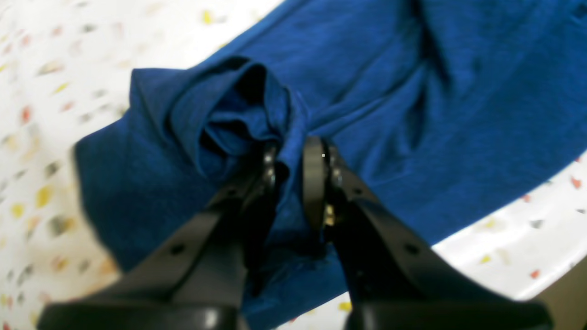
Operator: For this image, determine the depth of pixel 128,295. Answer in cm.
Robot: Around 5.0 cm
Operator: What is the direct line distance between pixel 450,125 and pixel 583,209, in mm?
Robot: Around 108 mm
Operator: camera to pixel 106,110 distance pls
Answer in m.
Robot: Around 0.175 m
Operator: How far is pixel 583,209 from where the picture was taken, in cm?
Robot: Around 15.7 cm
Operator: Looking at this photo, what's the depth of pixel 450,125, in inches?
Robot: Around 5.9 in
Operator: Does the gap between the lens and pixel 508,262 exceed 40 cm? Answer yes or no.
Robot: No
